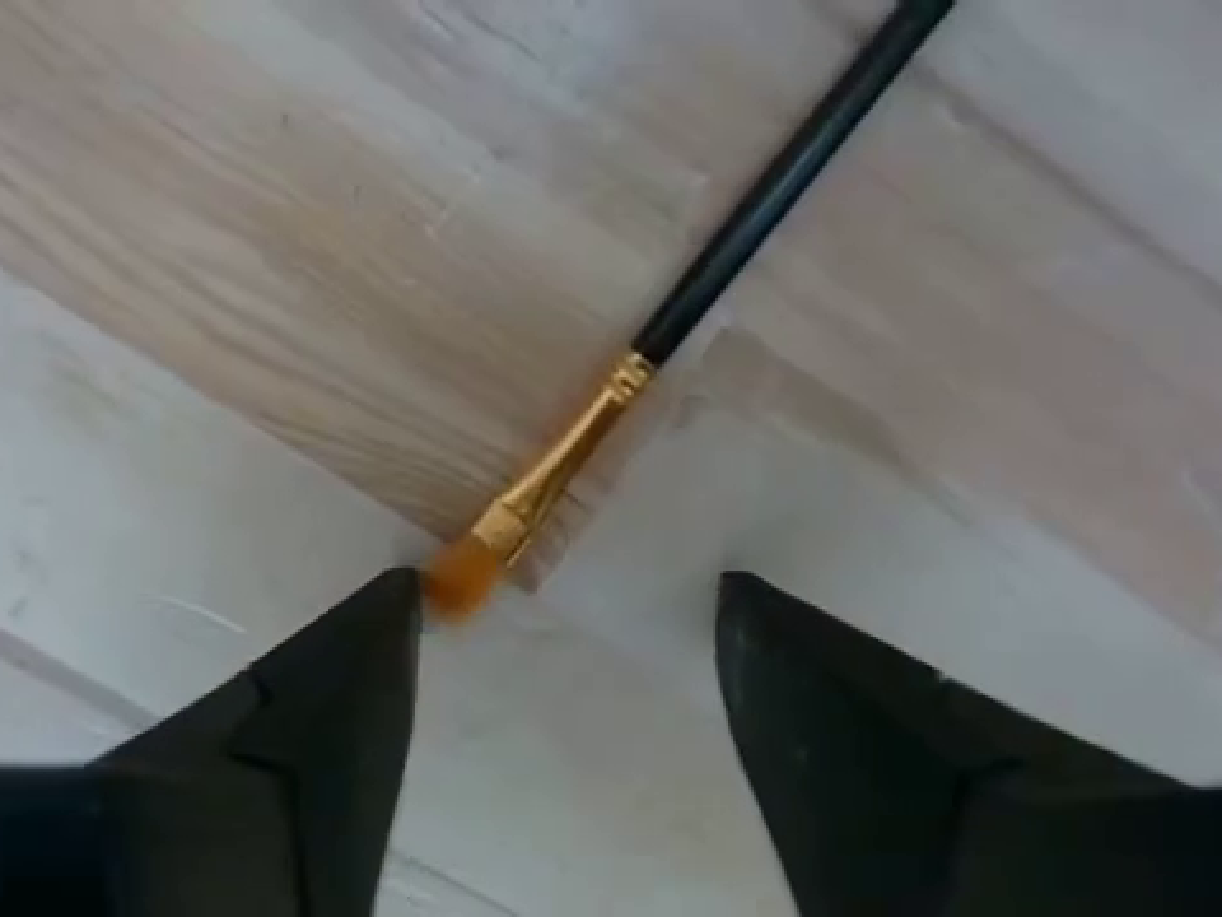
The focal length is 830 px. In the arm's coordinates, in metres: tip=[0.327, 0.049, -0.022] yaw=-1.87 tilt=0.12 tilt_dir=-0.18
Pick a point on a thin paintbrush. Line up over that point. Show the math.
Thin paintbrush: pixel (698, 268)
Going straight down, the gripper lands at: (571, 604)
Gap right in the image: about 0.013 m
Gap up in the image: about 0.044 m
Image right, in the arm's axes = (cos(yaw), sin(yaw)) = (cos(-1.87), sin(-1.87)) = (-0.295, -0.956)
Image up, in the arm's axes = (-sin(yaw), cos(yaw)) = (0.956, -0.295)
Move = gap right * image right + gap up * image up = 0.013 * (-0.295, -0.956) + 0.044 * (0.956, -0.295) = (0.038, -0.025) m
Goal = tip + move = (0.327, 0.049) + (0.038, -0.025) = (0.365, 0.024) m
Length of the move = sqrt(0.038^2 + (-0.025)^2) = 0.045 m
Lined up before the move (within 0.02 m)? 0.045 >= 0.02, so no
